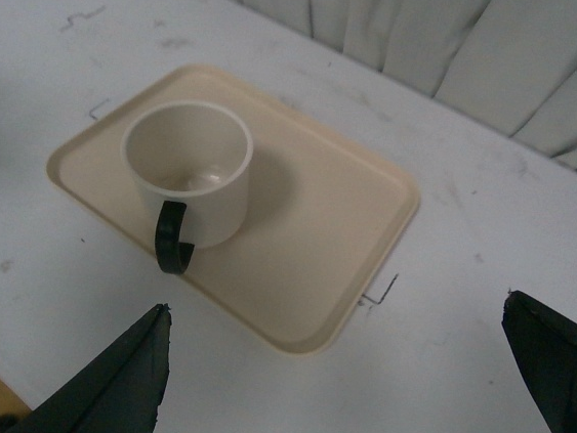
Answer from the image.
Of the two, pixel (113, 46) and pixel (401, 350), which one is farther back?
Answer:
pixel (113, 46)
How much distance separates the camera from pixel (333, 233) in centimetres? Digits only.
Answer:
37.2
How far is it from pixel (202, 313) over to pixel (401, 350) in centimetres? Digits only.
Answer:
15.9
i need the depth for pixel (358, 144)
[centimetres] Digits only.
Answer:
42.5
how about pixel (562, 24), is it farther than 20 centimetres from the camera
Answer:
yes
